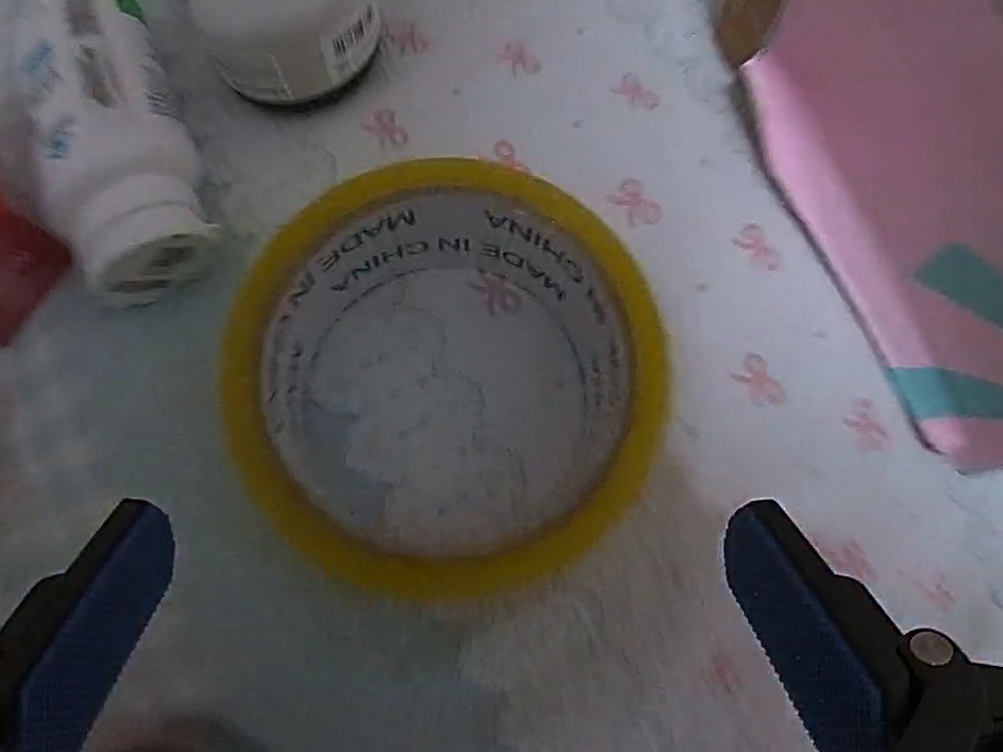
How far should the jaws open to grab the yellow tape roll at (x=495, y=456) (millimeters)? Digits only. 103
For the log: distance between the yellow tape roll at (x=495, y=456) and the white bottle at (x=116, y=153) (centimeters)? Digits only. 12.6
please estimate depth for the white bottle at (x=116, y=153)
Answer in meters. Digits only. 0.153
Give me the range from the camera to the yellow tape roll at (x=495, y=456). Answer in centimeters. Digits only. 15.9
